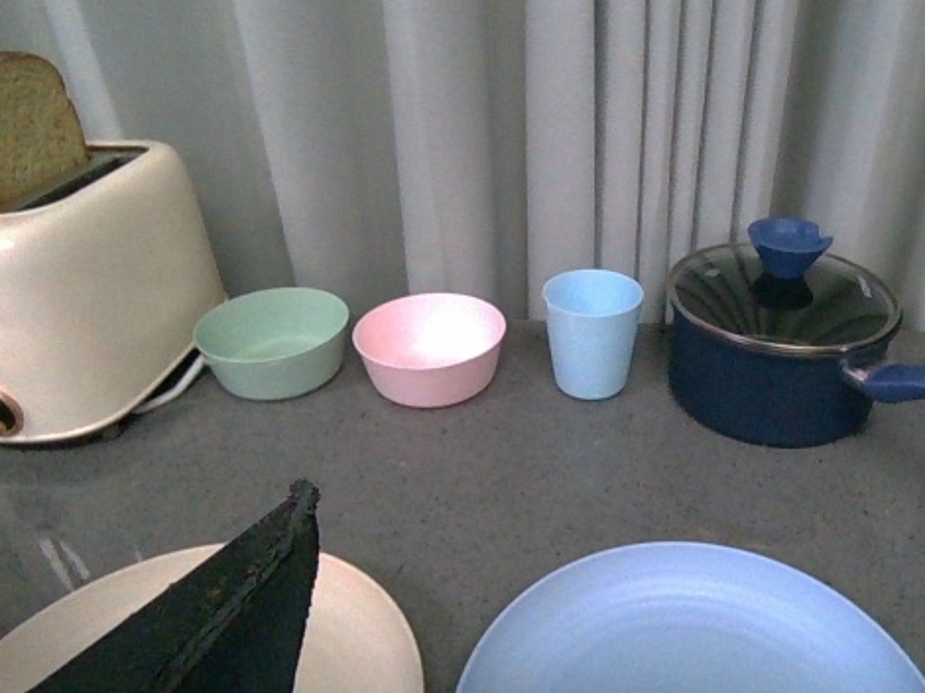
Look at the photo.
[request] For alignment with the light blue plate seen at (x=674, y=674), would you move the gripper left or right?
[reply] right
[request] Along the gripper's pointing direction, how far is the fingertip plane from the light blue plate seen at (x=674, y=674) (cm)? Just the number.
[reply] 18.2
